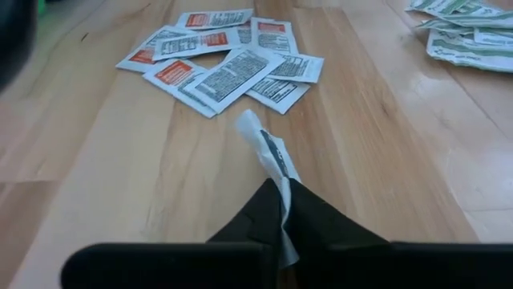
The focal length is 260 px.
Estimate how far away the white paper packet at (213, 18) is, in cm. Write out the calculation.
True size ≈ 6.2 cm
Edge pixels: (177, 21), (249, 17)
Size in pixels = √((249 − 177)² + (21 − 17)²) = 72 px
Distance from the camera = focal length × true size ÷ size in pixels = 260 × 6.2 ÷ 72 = 22.4 cm
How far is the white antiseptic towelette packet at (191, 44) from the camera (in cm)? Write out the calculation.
True size ≈ 6.1 cm
Edge pixels: (155, 51), (238, 36)
Size in pixels = √((238 − 155)² + (51 − 36)²) = 84 px
Distance from the camera = focal length × true size ÷ size in pixels = 260 × 6.1 ÷ 84 = 18.9 cm
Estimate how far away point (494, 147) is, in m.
0.128
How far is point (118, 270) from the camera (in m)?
0.036
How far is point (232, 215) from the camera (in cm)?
10.8
